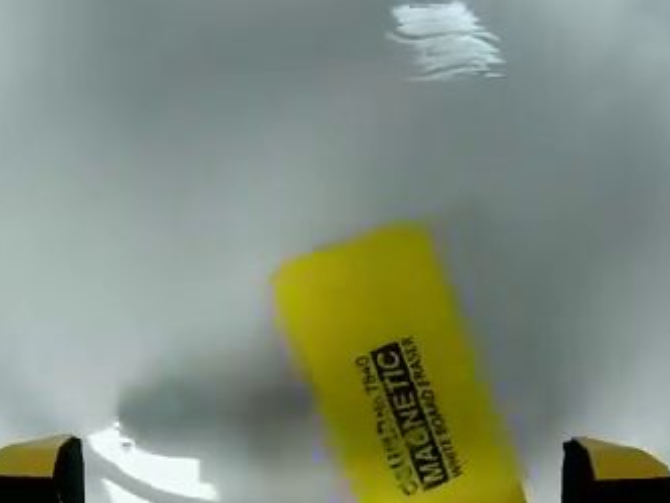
Operator: Measure how far the surface at 118,59 and the surface at 467,243 are from each other.
Robot: Around 168 mm.
Operator: Measure how far the surface at 164,501 and the surface at 83,398 are from each other.
Robot: Around 47 mm.
Operator: Measure how far the surface at 495,467 and the surface at 23,330 are from each other.
Robot: Around 173 mm.
Operator: The surface at 35,289 nearer to the lens than the surface at 118,59? Answer yes or no.
Robot: Yes.
Operator: For this photo, is the surface at 467,243 or the surface at 495,467 closer to the camera?
Robot: The surface at 495,467.
